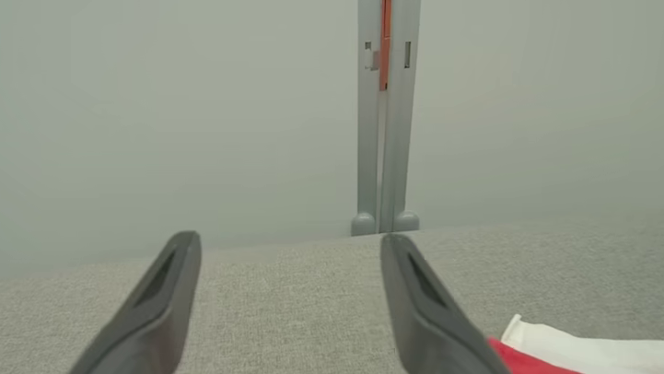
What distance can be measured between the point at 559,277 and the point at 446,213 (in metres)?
0.414

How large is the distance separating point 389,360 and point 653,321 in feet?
0.566

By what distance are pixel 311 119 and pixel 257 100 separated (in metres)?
0.083

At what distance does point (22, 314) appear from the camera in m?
0.311

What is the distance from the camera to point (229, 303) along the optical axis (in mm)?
318

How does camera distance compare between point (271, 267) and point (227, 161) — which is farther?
point (227, 161)

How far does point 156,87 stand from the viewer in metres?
0.606

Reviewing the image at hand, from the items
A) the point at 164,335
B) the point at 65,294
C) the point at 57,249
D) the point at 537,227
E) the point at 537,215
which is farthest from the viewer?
the point at 537,215

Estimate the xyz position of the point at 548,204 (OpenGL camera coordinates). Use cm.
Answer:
(35.3, -3.1, -78.3)

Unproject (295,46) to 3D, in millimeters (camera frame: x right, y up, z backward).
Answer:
(-51, 190, -624)

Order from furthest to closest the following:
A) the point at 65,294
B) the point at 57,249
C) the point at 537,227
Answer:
1. the point at 57,249
2. the point at 537,227
3. the point at 65,294

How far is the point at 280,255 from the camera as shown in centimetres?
38.7

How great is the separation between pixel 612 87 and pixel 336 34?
16.62 inches

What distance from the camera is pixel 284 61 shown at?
2.059ft

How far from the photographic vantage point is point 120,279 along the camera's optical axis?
13.97 inches

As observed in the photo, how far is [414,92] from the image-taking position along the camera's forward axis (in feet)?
2.210

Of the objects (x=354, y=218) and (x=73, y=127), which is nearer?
(x=73, y=127)

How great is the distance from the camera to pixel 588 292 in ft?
1.074

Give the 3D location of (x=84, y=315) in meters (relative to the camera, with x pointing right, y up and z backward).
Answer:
(-0.183, -0.095, -0.308)

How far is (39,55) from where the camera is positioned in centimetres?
56.1

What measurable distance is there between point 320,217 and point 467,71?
301 millimetres

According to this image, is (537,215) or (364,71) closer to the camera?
(364,71)

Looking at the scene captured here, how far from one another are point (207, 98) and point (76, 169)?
0.222 metres
